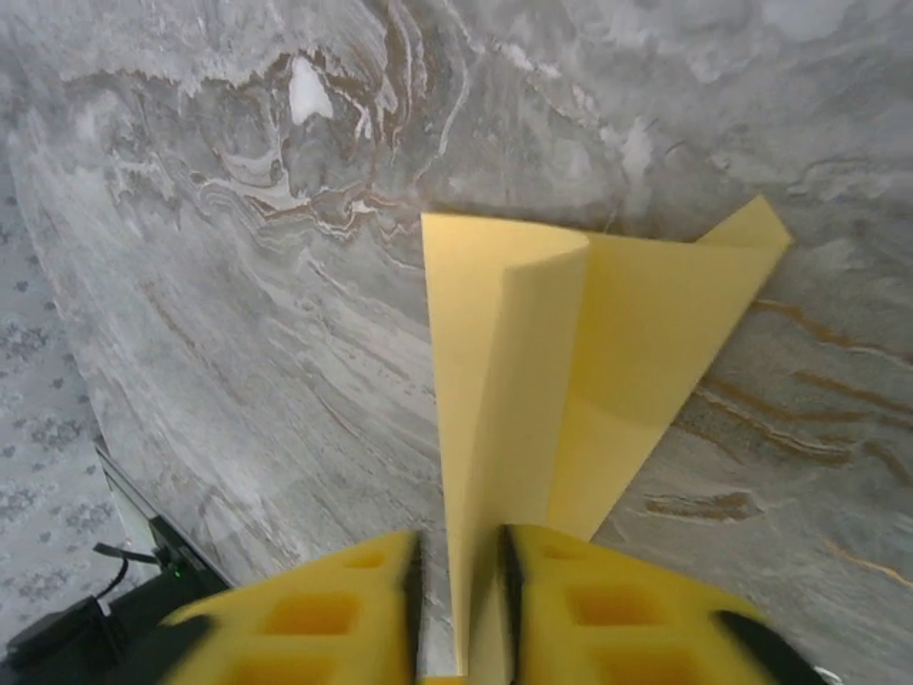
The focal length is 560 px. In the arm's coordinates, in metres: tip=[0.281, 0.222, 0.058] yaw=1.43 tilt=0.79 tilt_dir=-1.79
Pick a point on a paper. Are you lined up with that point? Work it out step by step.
Paper: pixel (575, 341)
Spot straight below the gripper: (508, 521)
Gap right in the picture ≈ -0.005 m (measured parallel to the ground, though from here the point appears right of the landing spot)
Gap up in the picture ≈ 0.027 m
Picture right, in the arm's axes = (cos(yaw), sin(yaw)) = (cos(1.43), sin(1.43)) = (0.140, 0.990)
Picture up, in the arm's axes = (-sin(yaw), cos(yaw)) = (-0.990, 0.140)
Move = gap right × picture right + gap up × picture up = -0.005 × (0.140, 0.990) + 0.027 × (-0.990, 0.140) = (-0.027, -0.001) m
Target = tip + move = (0.281, 0.222) + (-0.027, -0.001) = (0.254, 0.221) m
Length of the move = √((-0.027)² + (-0.001)²) = 0.027 m
Lined up (within 0.02 m)? 0.027 ≥ 0.02, so no
